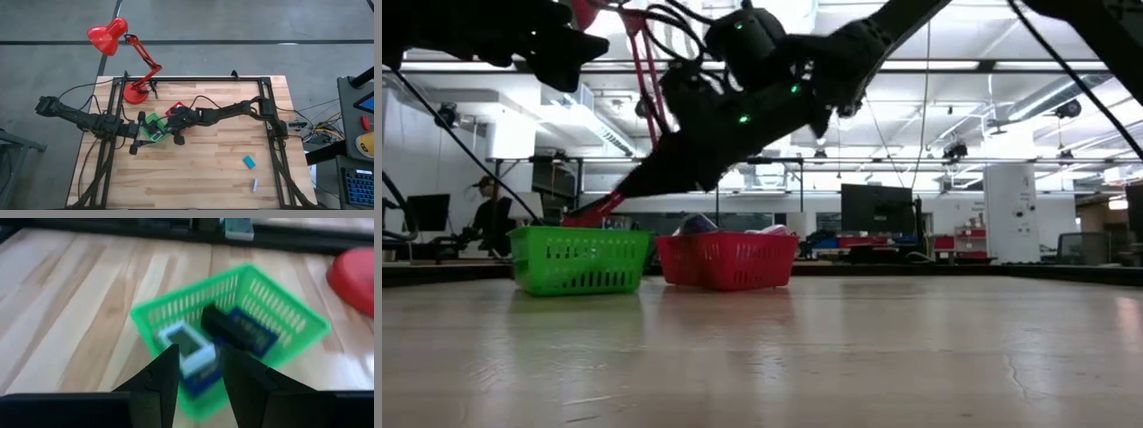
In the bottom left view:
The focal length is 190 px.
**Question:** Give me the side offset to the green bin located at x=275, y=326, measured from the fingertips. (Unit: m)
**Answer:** Right: 0.089 metres

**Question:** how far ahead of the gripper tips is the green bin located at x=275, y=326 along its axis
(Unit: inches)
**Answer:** 4.1 inches

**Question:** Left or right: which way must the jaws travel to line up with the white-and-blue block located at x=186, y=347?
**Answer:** Left

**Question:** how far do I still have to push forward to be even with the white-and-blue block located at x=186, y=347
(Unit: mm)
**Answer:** 68 millimetres

